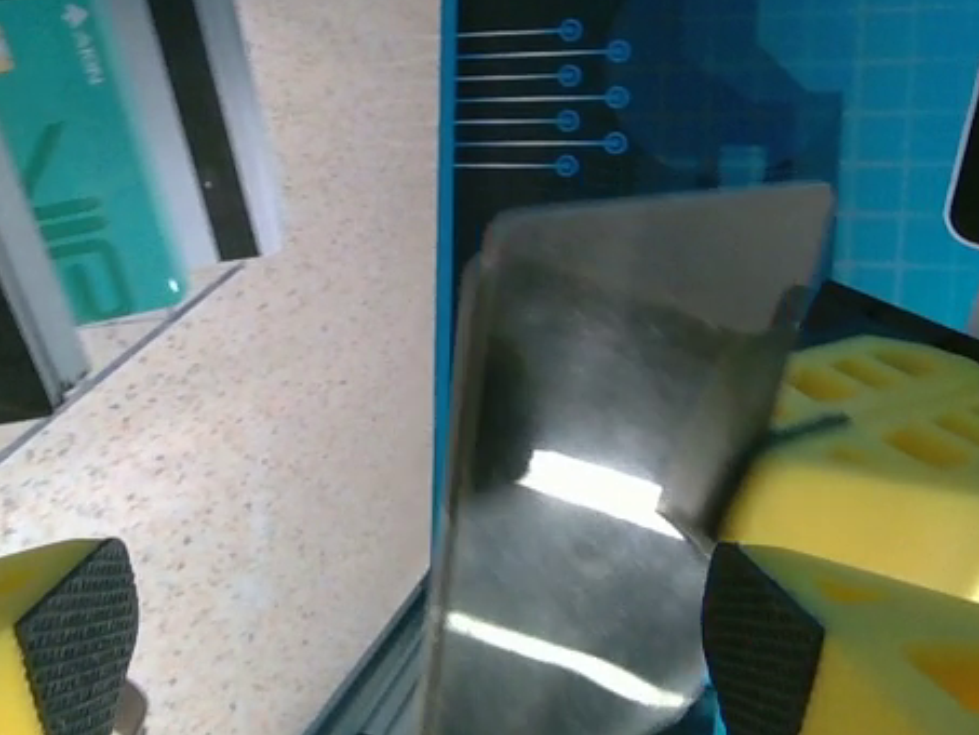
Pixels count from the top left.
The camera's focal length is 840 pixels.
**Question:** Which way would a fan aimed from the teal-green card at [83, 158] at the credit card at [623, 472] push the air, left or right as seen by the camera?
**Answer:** right

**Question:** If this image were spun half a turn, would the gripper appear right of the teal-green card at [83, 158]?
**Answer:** no

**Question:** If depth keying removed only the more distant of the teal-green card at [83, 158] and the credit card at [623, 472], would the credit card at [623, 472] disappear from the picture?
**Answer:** no

